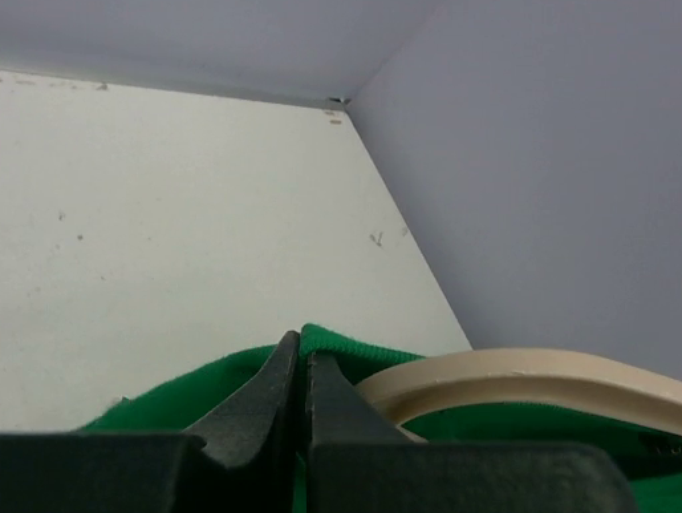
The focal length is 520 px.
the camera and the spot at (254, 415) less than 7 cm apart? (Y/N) N
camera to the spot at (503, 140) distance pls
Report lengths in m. about 0.820 m
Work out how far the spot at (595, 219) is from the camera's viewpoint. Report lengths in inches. about 29.2 in
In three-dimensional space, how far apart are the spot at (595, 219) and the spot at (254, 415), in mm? about 757 mm
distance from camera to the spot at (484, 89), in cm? about 83.4 cm
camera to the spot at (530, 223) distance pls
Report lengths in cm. about 80.2 cm
